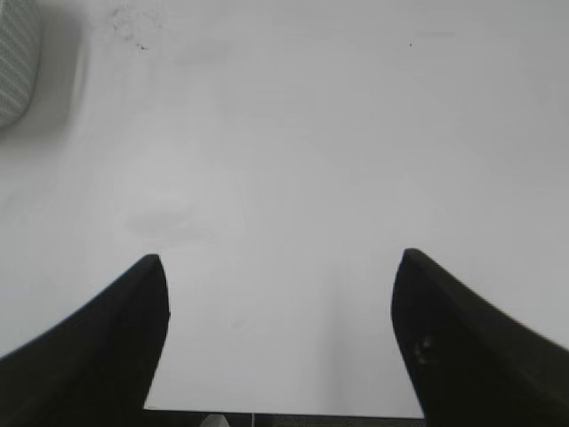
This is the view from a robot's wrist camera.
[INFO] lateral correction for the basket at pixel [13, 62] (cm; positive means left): 20.1
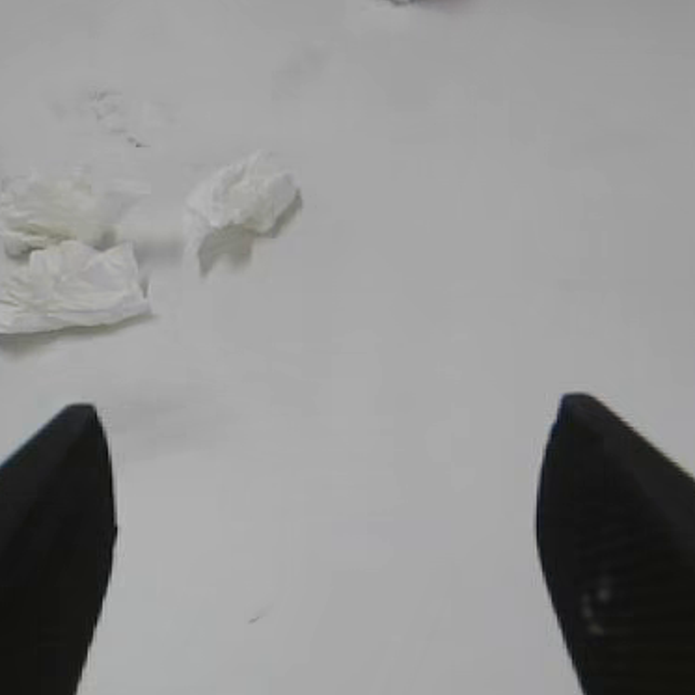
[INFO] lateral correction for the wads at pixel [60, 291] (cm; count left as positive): 10.5
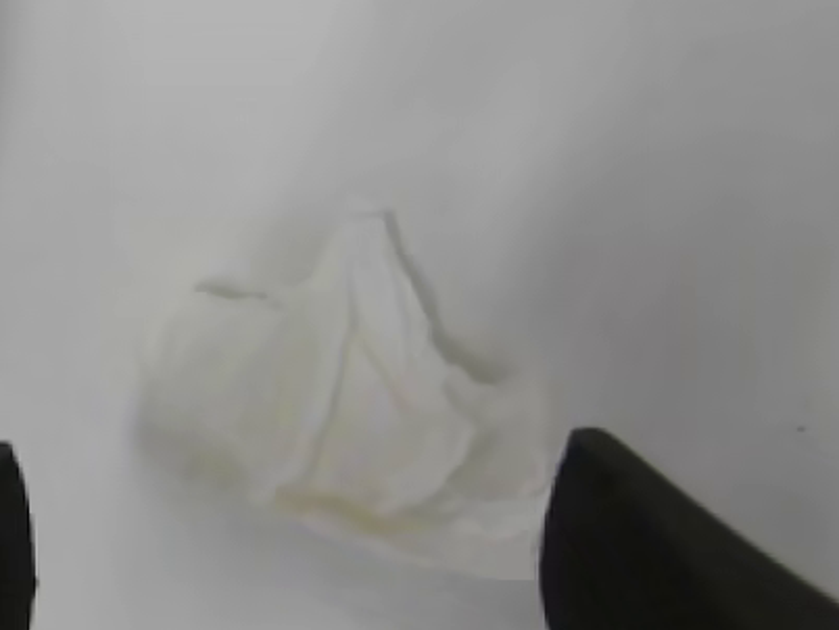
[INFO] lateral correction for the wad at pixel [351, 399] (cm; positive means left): -1.1
